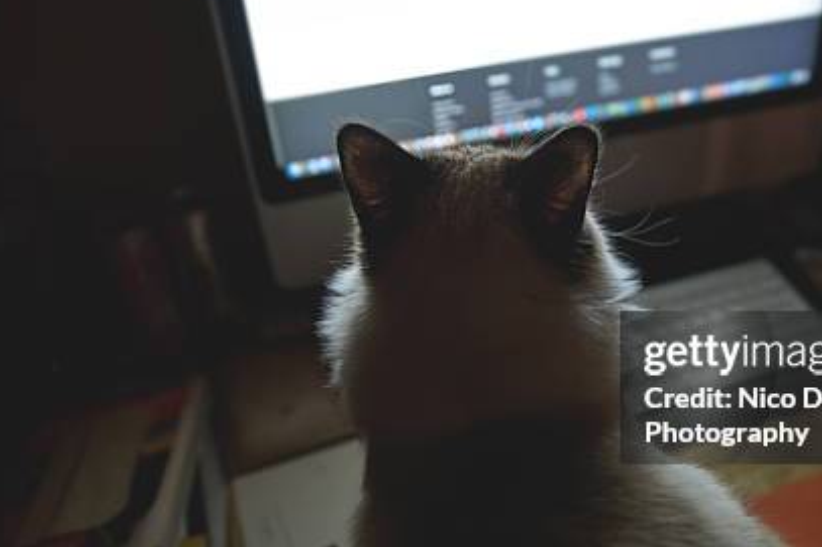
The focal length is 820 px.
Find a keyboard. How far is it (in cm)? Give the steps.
Position in the image: (724, 321)
Endpoints: (623, 336), (812, 307)
Size in pixels = √((812 − 623)² + (336 − 307)²) = 191 px
Real size ≈ 15.8 cm
Depth = focal length × real size ÷ size in pixels = 820 × 15.8 ÷ 191 = 67.8 cm
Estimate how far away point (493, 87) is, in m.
0.649
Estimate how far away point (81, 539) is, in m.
0.501
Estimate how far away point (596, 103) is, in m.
0.684
